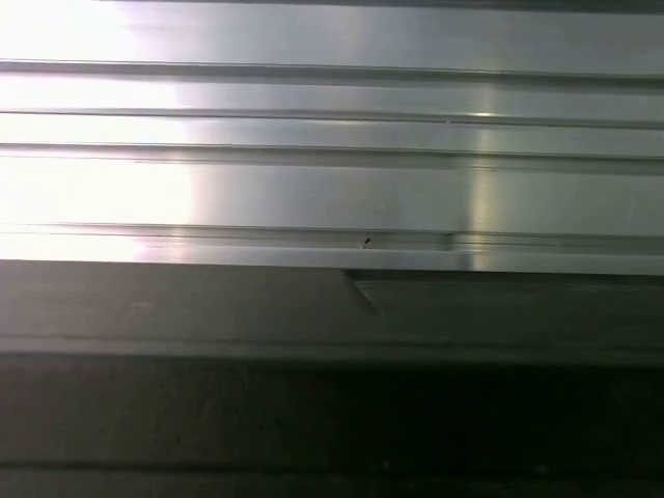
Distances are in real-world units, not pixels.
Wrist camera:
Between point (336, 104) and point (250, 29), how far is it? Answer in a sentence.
Point (250, 29) and point (336, 104) are 2.1 inches apart.
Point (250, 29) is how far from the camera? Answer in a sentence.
In camera coordinates, point (250, 29) has a depth of 7.6 inches.
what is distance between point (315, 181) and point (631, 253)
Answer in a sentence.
The distance separating point (315, 181) and point (631, 253) is roughly 6.8 inches.
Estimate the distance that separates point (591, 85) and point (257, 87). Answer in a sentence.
Taking depth into account, point (591, 85) and point (257, 87) are 6.3 inches apart.
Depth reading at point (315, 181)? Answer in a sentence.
The camera is separated from point (315, 181) by 8.4 inches.
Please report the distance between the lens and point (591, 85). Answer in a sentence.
Point (591, 85) appears at a camera distance of 7.7 inches.
